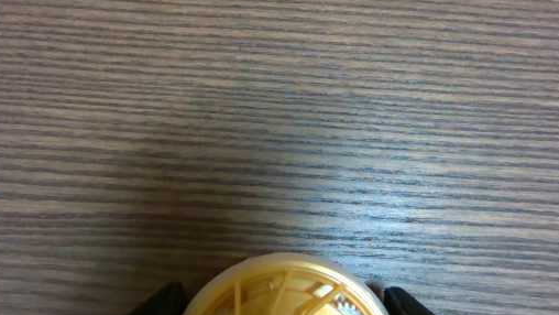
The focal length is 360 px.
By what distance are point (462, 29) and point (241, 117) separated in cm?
7.9

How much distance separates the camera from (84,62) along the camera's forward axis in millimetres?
115

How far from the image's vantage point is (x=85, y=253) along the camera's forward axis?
10.2 cm

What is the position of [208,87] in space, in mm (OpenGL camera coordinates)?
(-22, 22, -114)

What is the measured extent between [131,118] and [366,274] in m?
0.085

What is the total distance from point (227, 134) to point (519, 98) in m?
0.095

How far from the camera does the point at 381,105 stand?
4.45 inches

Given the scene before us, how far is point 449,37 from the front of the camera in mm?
118

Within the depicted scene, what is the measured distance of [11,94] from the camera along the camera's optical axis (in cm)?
11.2

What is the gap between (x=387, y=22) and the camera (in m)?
0.119

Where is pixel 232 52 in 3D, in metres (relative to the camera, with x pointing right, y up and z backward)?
(-0.015, 0.034, -0.116)

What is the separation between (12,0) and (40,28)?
14 millimetres

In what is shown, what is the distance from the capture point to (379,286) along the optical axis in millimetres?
101

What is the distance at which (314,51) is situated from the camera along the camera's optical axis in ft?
0.384

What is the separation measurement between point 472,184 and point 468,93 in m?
0.030

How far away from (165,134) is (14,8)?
0.066m

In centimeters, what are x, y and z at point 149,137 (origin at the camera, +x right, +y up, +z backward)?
(-4.0, 0.6, -11.0)

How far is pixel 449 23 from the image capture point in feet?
0.391
